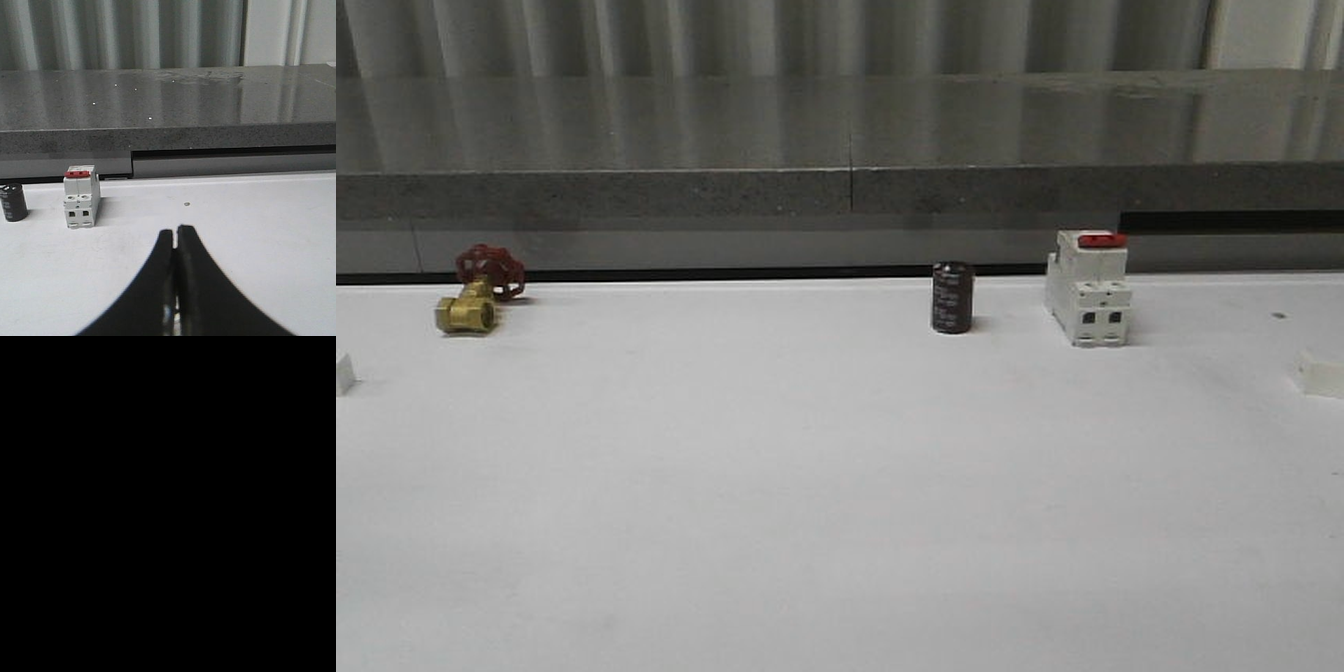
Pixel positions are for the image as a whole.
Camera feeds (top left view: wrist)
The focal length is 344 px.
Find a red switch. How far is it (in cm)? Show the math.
Location: (82, 196)
Endpoints: (82, 165), (82, 227)
Apparent size = 227 - 165 = 62 px
True size ≈ 8.3 cm
Depth = focal length · true size / apparent size = 344 · 8.3 / 62 = 46.1 cm
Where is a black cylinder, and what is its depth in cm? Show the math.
Location: (12, 202)
Endpoints: (9, 184), (18, 220)
Apparent size = √((18 - 9)² + (220 - 184)²) = 37 px
True size ≈ 5.2 cm
Depth = focal length · true size / apparent size = 344 · 5.2 / 37 = 48.3 cm
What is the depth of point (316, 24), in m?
1.081
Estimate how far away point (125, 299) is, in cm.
7.3
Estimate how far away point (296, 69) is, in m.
1.039
